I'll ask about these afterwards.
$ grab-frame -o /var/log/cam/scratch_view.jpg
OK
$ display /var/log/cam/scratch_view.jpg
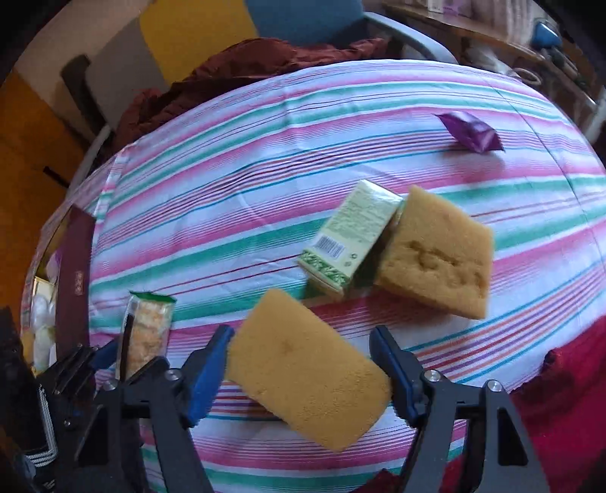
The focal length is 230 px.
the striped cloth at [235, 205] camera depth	19.5 centimetres
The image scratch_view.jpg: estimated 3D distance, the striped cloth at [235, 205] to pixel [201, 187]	5.6 centimetres
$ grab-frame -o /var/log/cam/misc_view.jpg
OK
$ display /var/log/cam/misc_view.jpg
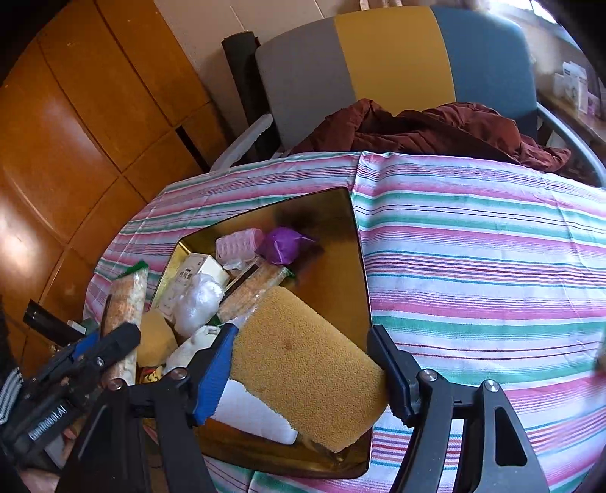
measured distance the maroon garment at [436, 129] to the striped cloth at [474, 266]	33.9 centimetres
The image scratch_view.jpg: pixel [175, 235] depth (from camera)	20.2 centimetres
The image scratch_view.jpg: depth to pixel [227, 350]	10.4 centimetres
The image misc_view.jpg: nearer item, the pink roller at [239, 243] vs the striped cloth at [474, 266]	The striped cloth
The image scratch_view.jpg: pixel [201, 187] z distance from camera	21.6 centimetres
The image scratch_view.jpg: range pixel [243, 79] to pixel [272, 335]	42.1 centimetres
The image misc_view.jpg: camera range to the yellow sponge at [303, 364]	9.4 centimetres
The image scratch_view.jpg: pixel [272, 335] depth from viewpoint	10.4 centimetres
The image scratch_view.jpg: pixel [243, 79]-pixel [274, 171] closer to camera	Pixel [274, 171]
